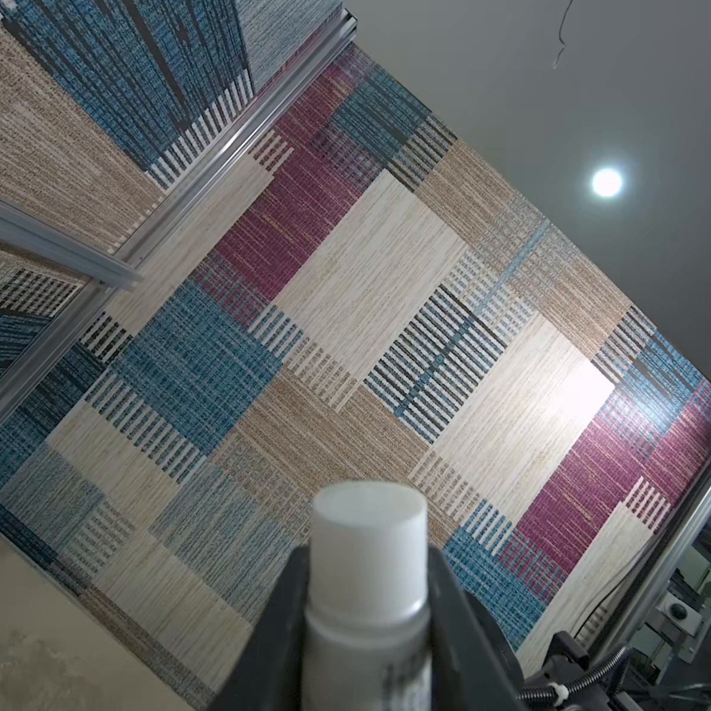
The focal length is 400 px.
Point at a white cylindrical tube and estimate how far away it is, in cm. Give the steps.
Location: (368, 612)
Edges: (308, 596), (427, 596)
Size in pixels = 427 − 308 = 119 px
Real size ≈ 2.1 cm
Distance = focal length × real size / size in pixels = 400 × 2.1 / 119 = 7.1 cm
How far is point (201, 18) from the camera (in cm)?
47.8
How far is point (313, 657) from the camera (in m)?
0.071
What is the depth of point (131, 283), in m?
0.631
